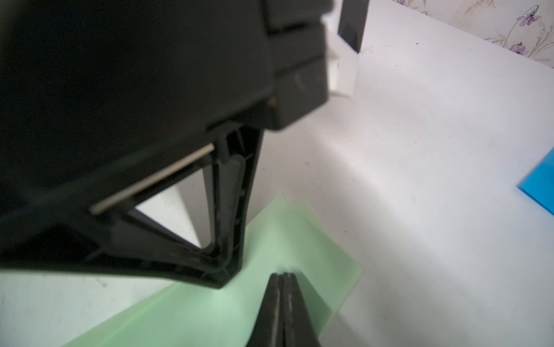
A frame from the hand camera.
> How much distance separates the camera from the spot at (379,177)?
I'd estimate 14.2 centimetres.
> The spot at (360,201) vs the spot at (119,318): is the first one farther from the camera?
Yes.
> Please tell me the depth of the spot at (428,155) as seen from the camera.
Maybe 15.9 centimetres.
> Can you tell how far the spot at (501,61) is from the camera?
Approximately 28.6 centimetres.
